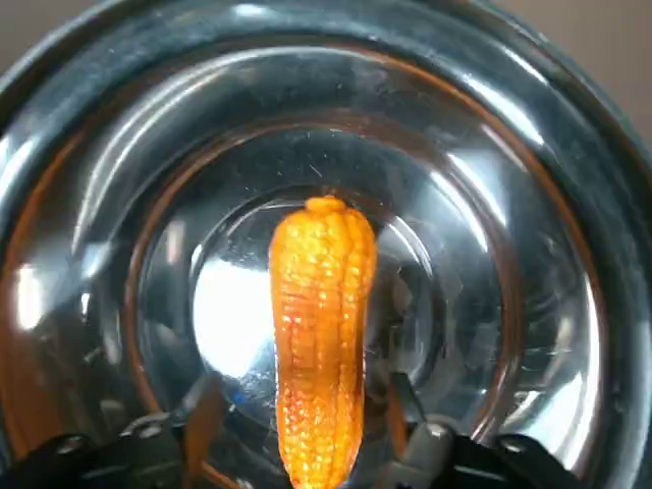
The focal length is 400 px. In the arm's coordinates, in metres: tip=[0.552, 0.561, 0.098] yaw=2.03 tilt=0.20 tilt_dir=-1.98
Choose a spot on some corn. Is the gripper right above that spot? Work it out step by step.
Corn: at (321, 336)
Going straight down, the gripper lands at: (305, 384)
Offset right in the image ≈ 0.007 m
Offset up in the image ≈ 0.021 m
Image right, in the arm's axes = (cos(yaw), sin(yaw)) = (cos(2.03), sin(2.03)) = (-0.443, 0.896)
Image up, in the arm's axes = (-sin(yaw), cos(yaw)) = (-0.896, -0.443)
Move = offset right × image right + offset up × image up = 0.007 × (-0.443, 0.896) + 0.021 × (-0.896, -0.443) = (-0.022, -0.003) m
New position = tip + move = (0.552, 0.561) + (-0.022, -0.003) = (0.530, 0.558) m
Length of the move = √((-0.022)² + (-0.003)²) = 0.022 m
Lined up (within 0.02 m)? 0.022 ≥ 0.02, so no
